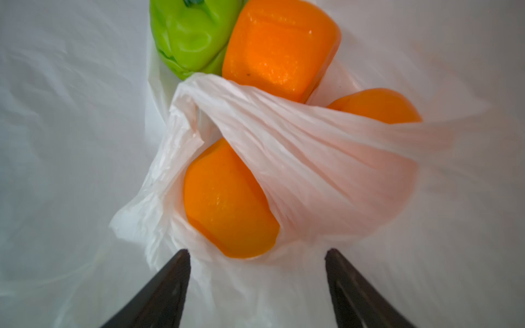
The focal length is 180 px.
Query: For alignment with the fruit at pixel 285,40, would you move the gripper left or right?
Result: right
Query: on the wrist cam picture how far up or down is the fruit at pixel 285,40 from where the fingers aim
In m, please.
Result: up 0.094
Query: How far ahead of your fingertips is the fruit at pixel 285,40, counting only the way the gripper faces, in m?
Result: 0.045
